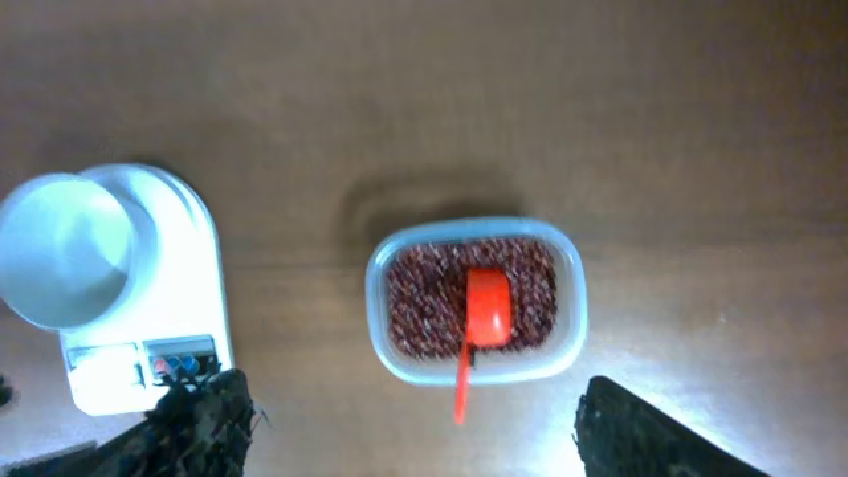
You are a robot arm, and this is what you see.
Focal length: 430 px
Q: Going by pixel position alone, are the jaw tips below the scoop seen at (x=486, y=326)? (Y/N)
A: Y
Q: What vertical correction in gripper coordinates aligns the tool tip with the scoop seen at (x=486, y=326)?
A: down 4.7 in
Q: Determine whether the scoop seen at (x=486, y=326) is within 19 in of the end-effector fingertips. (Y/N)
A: Y
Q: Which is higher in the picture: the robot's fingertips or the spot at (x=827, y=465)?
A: the robot's fingertips
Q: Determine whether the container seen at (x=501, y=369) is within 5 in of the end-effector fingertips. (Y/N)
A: N
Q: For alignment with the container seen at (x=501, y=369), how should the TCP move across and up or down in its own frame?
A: right 2.3 in, then down 5.9 in
